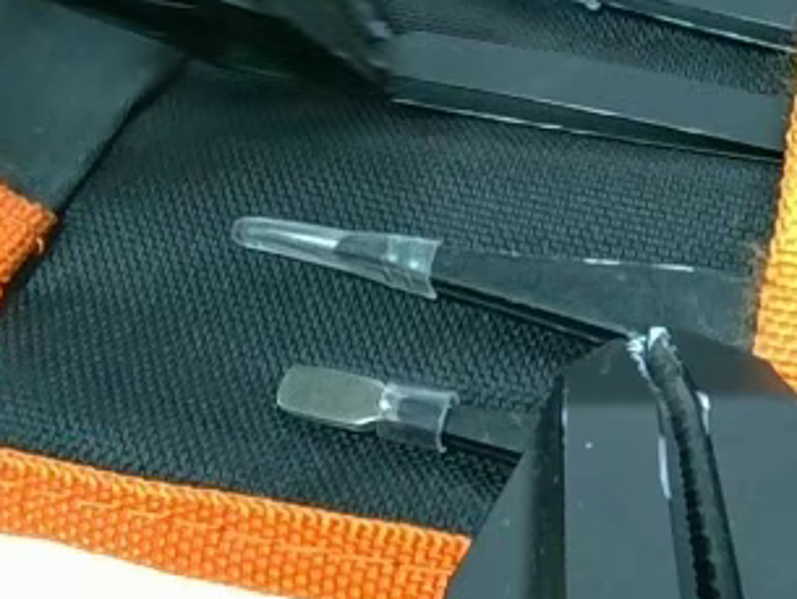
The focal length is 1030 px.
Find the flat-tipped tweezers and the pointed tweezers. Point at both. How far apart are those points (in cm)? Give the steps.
Flat-tipped tweezers: pixel (372, 401), depth ≈ 11.0 cm
Pointed tweezers: pixel (419, 268), depth ≈ 11.8 cm
Gap in the image plane ≈ 1.5 cm
Depth gap = 11.8 − 11.0 = 0.8 cm
Total distance = √(gap in the image plane² + depth gap²) = √(1.5² + 0.8²) = 1.7 cm
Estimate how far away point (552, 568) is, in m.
0.07
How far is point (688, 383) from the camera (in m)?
0.09
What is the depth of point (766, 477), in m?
0.07
